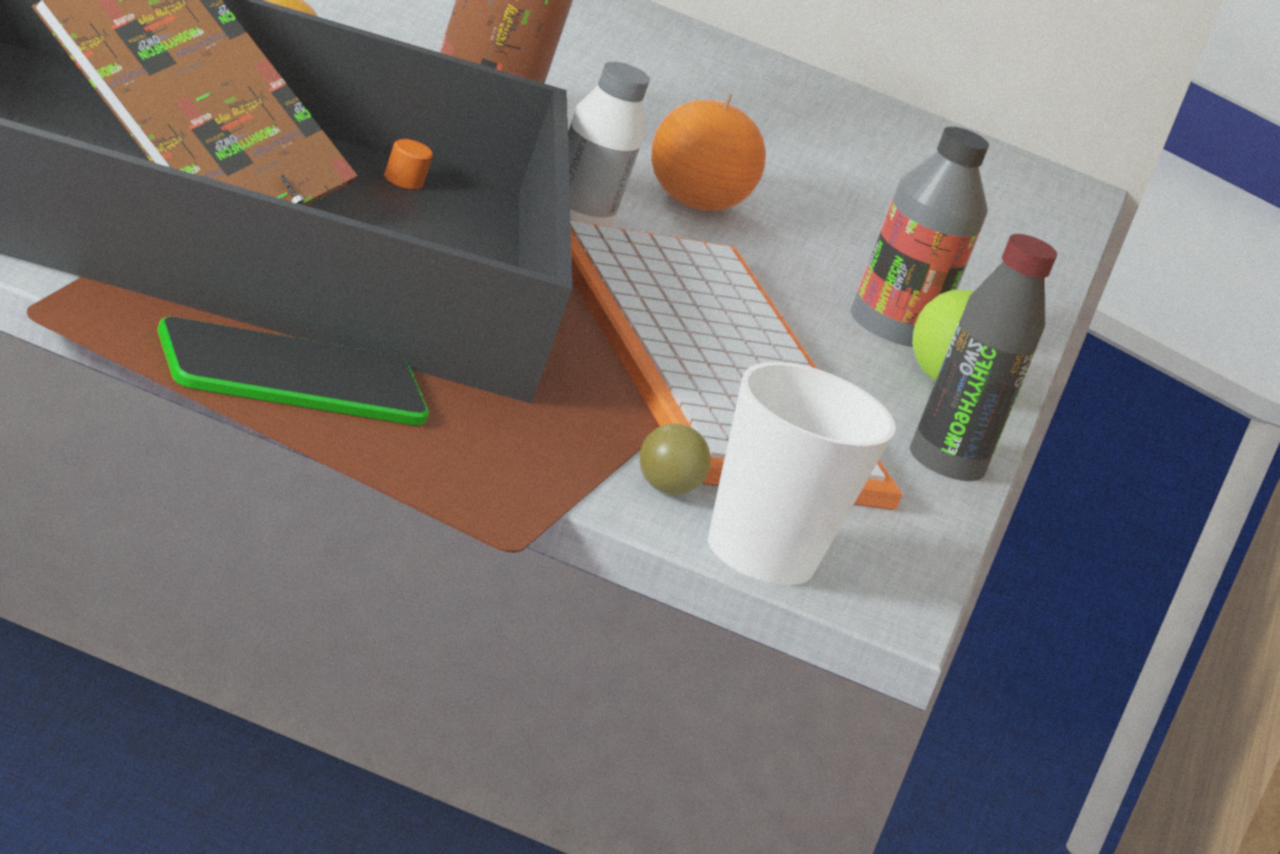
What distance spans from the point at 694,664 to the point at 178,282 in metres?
0.977

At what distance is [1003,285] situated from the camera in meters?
2.412

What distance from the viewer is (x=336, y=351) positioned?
231.4 cm

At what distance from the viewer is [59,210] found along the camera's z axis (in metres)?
2.295

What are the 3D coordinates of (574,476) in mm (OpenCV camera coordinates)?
(-36, 27, 2291)

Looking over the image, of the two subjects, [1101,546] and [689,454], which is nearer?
[689,454]

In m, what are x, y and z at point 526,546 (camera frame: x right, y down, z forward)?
(-0.060, 0.063, 2.201)

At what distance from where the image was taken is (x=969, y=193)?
2574 mm

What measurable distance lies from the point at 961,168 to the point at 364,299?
44.0 cm

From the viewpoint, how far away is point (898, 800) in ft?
11.625

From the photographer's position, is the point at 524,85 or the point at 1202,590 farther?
the point at 1202,590

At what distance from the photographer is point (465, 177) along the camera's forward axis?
8.556ft

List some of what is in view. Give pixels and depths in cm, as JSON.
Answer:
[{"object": "phone", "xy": [291, 371], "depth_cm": 227.4}]

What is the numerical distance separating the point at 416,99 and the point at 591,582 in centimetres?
70.6

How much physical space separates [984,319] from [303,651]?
1.014 meters

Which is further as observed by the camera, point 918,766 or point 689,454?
point 918,766

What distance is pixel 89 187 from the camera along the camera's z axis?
2290 millimetres

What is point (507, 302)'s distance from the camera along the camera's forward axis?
7.634ft
